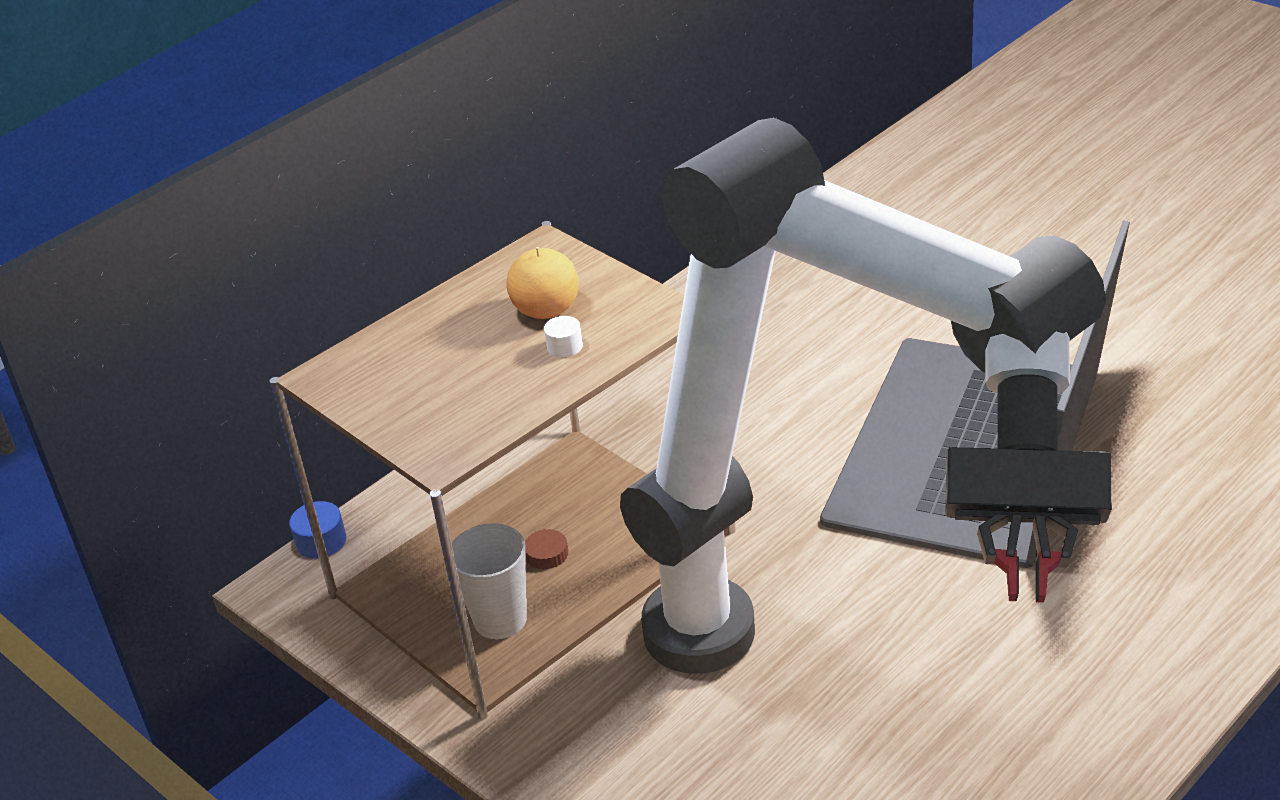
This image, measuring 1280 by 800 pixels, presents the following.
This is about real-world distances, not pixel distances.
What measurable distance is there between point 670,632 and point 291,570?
18.22 inches

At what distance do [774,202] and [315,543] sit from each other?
752mm

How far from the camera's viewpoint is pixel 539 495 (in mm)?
2059

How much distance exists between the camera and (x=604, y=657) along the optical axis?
186.2cm

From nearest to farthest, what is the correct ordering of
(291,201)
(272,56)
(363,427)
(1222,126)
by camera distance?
(363,427), (291,201), (1222,126), (272,56)

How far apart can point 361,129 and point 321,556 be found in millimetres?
637

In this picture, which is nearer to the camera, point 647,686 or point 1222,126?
point 647,686

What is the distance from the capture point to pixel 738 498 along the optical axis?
1.742 m

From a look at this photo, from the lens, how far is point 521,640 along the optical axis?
1.880 metres

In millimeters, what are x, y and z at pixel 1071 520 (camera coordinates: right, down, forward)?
(349, 97, 1438)

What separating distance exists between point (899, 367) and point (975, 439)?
163 mm

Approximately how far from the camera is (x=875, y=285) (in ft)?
4.808

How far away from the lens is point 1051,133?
2.597 m

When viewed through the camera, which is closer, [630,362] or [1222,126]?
[630,362]

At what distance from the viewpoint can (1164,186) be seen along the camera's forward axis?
8.076 feet

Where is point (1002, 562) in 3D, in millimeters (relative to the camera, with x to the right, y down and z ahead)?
(291, 131, 1428)

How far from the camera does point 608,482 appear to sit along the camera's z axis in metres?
2.066
